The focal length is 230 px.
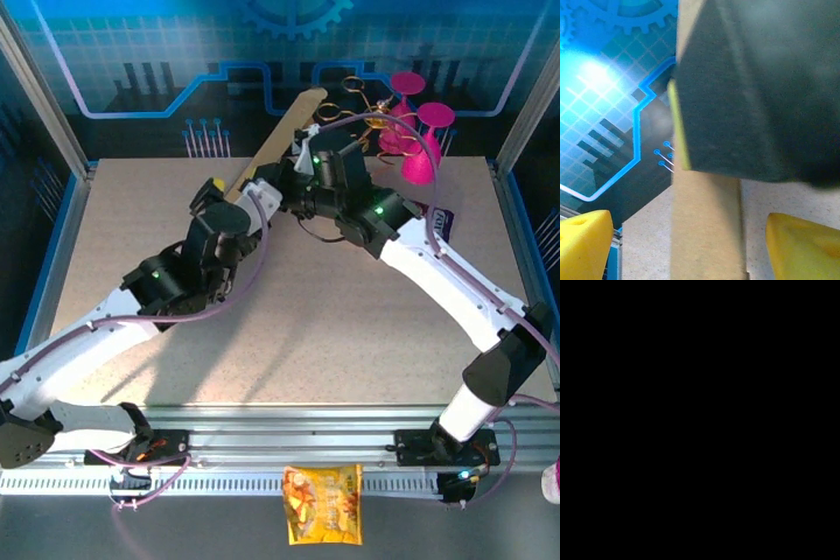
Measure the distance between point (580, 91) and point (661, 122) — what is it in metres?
0.205

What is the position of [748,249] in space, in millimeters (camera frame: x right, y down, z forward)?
(95, 216, 453)

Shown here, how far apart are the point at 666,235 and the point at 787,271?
0.582 meters

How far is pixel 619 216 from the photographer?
2.387ft

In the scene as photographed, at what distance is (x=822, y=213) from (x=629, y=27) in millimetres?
513

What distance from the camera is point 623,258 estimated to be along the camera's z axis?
644 millimetres

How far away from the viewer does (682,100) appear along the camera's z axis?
0.073 meters

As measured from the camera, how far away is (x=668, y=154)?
0.649 m

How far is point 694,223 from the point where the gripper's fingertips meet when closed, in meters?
0.005

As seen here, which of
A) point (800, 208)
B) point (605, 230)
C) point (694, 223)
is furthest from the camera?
point (800, 208)

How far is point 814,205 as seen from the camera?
0.429 metres

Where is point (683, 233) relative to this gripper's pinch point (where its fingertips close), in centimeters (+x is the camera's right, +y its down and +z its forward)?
(-0.3, 0.7, 0.8)

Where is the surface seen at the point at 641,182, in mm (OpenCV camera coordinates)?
(-178, 128, 677)

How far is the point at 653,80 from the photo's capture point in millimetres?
525

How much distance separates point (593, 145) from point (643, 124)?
0.138 m

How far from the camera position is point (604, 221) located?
77mm

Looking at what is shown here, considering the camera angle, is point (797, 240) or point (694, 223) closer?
point (797, 240)

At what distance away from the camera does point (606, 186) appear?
2.136 feet

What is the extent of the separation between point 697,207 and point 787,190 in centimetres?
42.6

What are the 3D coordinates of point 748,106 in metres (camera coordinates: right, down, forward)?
(0.011, -0.007, 0.051)

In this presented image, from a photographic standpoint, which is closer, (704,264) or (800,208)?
(704,264)

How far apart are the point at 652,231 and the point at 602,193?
18.6 cm

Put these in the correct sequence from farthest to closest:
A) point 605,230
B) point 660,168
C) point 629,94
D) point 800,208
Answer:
point 660,168 → point 629,94 → point 800,208 → point 605,230

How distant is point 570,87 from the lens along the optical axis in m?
0.482

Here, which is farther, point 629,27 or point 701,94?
point 629,27

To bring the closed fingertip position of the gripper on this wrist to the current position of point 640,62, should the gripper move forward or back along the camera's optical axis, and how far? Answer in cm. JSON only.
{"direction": "forward", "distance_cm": 40.3}

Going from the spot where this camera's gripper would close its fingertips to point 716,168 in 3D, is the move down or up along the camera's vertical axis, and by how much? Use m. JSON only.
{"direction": "up", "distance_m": 0.026}
